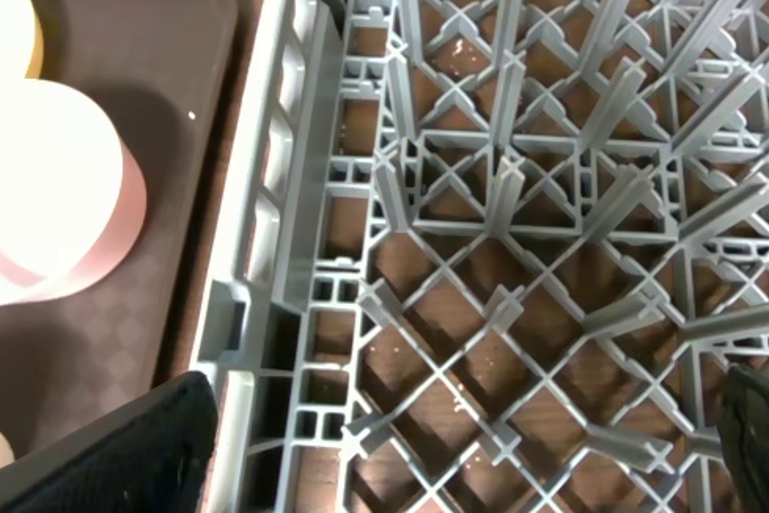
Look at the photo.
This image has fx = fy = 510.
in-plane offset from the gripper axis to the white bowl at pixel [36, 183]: left by 24 cm; down by 3 cm
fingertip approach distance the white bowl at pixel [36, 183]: 20 cm
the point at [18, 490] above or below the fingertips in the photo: below
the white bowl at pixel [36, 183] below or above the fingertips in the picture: above
